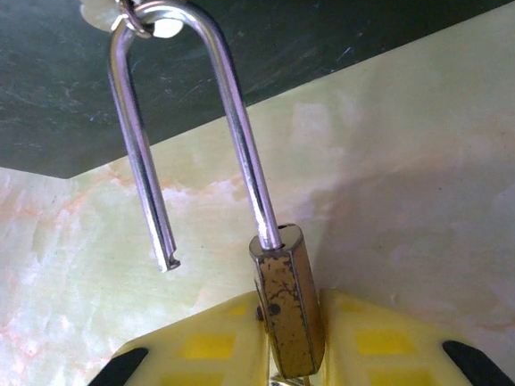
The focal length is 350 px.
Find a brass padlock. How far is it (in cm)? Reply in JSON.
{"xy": [284, 281], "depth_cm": 7.7}
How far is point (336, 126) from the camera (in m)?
0.105
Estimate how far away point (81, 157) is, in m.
0.142
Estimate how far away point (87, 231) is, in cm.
14.9
